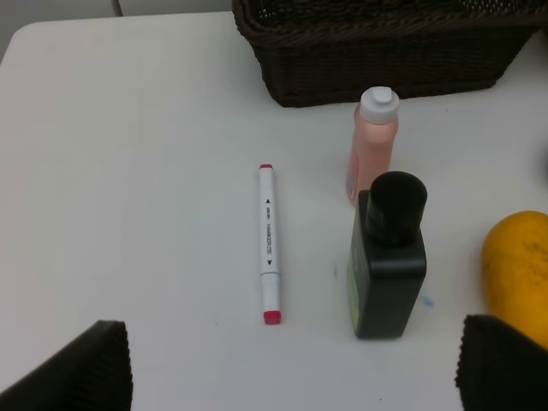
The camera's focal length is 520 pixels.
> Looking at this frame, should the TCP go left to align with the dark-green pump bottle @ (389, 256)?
No.
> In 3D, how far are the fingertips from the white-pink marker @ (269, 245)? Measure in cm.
About 29.1 cm.
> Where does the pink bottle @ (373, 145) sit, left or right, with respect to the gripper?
The answer is right.
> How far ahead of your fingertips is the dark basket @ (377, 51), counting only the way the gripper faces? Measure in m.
Looks like 0.385 m.
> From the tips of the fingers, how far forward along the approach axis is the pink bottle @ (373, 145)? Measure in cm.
Estimated 27.5 cm.
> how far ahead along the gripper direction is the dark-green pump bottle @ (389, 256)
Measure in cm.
Roughly 16.4 cm.
